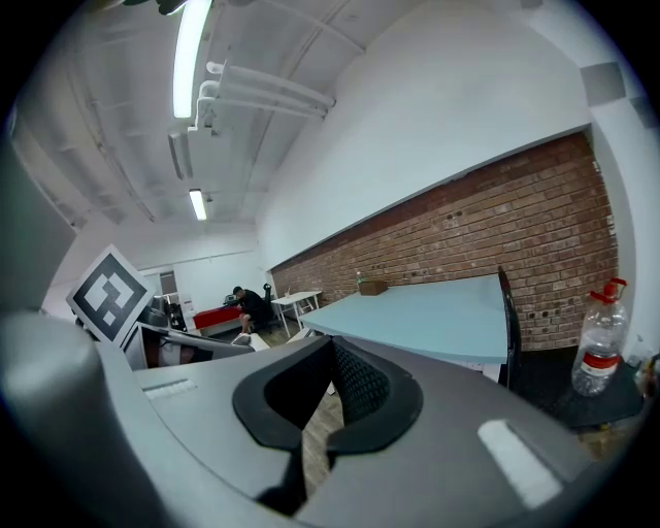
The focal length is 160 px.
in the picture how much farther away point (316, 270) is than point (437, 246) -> Approx. 137 centimetres.
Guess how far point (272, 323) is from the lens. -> Approx. 337 centimetres.
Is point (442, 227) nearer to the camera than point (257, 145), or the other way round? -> Point (442, 227).
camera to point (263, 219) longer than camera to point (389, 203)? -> Yep.
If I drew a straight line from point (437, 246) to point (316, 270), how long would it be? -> Approx. 172 centimetres.
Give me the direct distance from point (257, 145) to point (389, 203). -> Approx. 226 centimetres.
